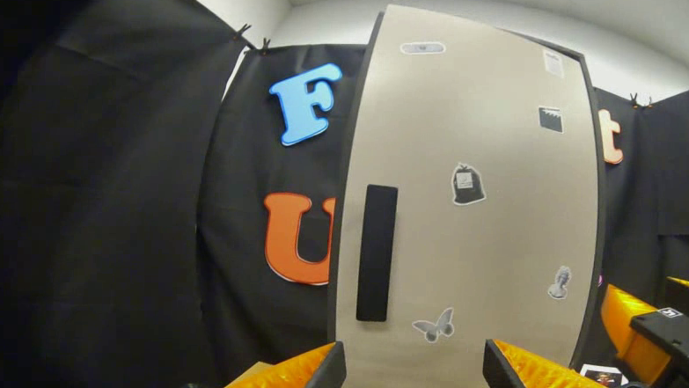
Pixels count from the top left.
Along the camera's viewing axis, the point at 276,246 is 30.5 inches out.
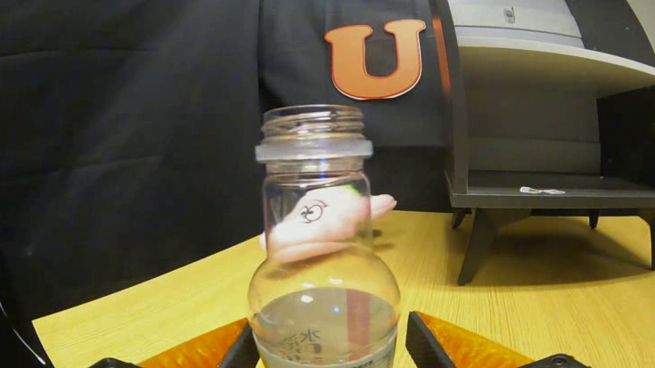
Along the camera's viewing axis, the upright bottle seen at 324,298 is 3.7 inches out.
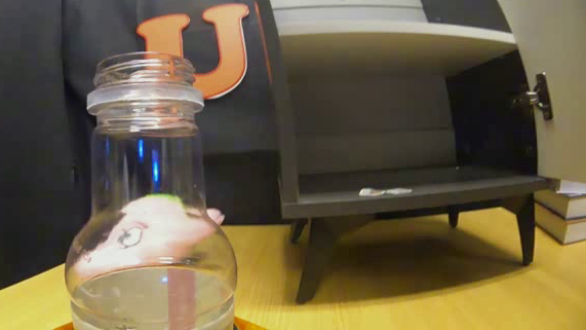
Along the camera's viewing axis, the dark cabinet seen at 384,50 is 15.0 inches out.
